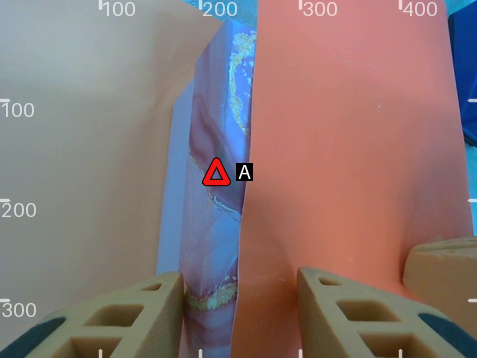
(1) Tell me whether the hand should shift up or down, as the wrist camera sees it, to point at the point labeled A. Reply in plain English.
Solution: Up in the wrist-cam view.
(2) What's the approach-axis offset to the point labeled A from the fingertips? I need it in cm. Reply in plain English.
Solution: 0.8 cm.
